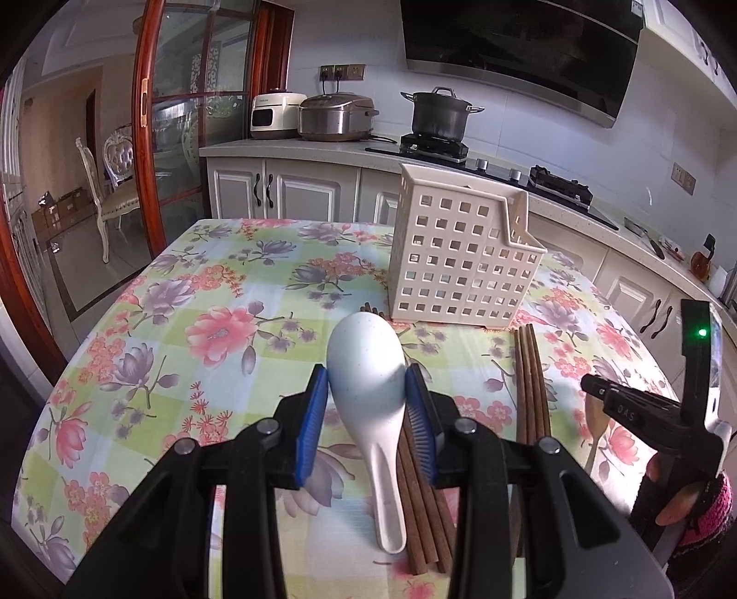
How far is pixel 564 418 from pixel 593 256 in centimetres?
61.4

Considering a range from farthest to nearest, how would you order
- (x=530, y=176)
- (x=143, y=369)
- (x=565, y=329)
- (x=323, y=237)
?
(x=530, y=176), (x=323, y=237), (x=565, y=329), (x=143, y=369)

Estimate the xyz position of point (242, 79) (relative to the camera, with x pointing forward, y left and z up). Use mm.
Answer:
(1079, 685, 1228)

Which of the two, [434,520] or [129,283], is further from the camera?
[129,283]

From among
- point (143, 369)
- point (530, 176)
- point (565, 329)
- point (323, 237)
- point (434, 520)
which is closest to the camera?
point (434, 520)

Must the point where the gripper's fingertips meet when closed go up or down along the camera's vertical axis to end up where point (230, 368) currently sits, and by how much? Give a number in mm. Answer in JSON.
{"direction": "down", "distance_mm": 22}

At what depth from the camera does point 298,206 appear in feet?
3.036

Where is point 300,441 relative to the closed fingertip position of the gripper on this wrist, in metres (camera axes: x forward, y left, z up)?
(-0.059, 0.018, -0.004)

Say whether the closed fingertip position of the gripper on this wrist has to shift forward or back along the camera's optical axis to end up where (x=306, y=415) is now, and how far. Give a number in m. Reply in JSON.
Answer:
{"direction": "back", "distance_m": 0.048}

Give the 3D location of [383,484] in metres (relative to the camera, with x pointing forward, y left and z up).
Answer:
(0.101, -0.007, -0.075)

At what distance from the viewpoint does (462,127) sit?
0.798 metres

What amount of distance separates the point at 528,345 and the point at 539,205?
479mm

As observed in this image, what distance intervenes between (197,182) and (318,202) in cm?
82.4

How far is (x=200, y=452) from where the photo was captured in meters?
0.063

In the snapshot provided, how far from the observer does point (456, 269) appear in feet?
0.832

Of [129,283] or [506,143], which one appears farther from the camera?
[129,283]

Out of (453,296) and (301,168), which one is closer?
(453,296)

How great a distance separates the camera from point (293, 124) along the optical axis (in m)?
1.021

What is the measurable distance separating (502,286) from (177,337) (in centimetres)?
33.5

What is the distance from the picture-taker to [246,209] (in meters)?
1.038

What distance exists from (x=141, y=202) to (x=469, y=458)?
1402 mm

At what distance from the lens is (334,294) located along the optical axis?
12.85 inches

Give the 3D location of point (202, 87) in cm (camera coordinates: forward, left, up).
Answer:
(90.1, 79.8, 104.4)

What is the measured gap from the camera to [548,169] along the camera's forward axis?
3.111ft

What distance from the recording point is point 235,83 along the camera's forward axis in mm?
1058

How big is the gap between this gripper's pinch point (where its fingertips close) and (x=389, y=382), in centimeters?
1.5

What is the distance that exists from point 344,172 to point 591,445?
850 millimetres
